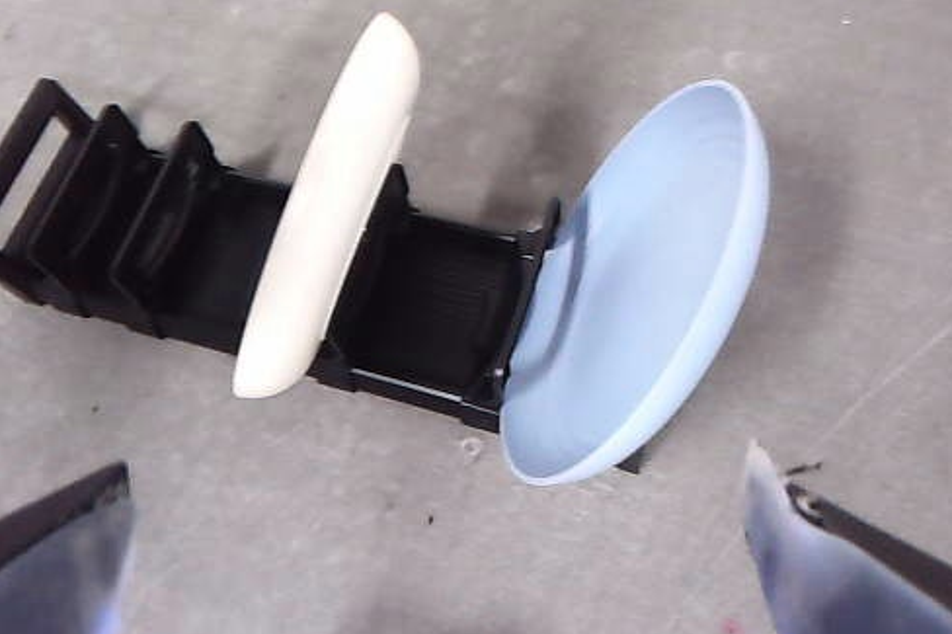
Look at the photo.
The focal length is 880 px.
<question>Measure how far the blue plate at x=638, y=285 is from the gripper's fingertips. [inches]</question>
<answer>From the fingertips, the distance to the blue plate at x=638, y=285 comes to 12.5 in.</answer>
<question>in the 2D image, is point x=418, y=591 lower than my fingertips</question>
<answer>Yes.</answer>
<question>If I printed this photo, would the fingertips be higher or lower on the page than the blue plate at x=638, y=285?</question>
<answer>The fingertips are lower in the photo.</answer>
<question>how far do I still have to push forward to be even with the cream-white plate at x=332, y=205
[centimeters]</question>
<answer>Moving straight along its axis, the tool tip reaches the level of the cream-white plate at x=332, y=205 after 22.4 cm.</answer>
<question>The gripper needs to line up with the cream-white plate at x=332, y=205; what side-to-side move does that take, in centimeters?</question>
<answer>The side offset from the fingertips to the cream-white plate at x=332, y=205 works out to 4.5 cm to the left.</answer>
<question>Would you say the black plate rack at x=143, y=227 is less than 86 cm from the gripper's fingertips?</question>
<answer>Yes</answer>
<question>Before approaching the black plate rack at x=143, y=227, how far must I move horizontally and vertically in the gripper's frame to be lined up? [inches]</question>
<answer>The in-plane displacement from the gripper axis to the black plate rack at x=143, y=227 amounts to 6.9 in to the left and 2.5 in down.</answer>
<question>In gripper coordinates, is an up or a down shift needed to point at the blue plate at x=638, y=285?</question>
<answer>In the gripper's own frame, pointing straight at the blue plate at x=638, y=285 requires the gripper to move down.</answer>
